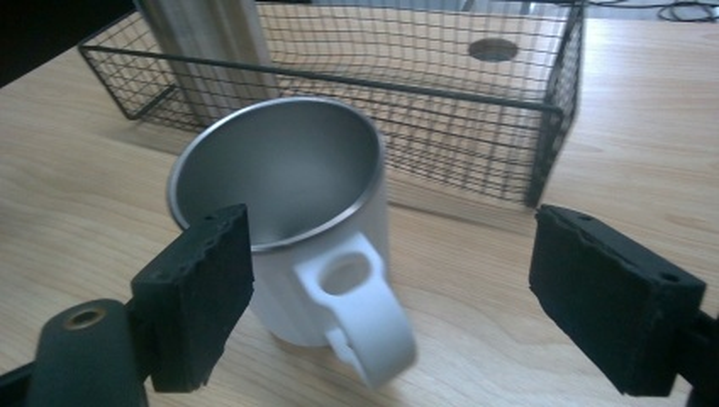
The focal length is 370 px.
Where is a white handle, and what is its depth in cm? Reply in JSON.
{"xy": [368, 333], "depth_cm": 11.1}
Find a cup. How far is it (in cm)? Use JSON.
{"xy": [289, 158], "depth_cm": 19.3}
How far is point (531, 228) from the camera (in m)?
0.230
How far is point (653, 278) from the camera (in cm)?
6.0
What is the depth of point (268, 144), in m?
0.187
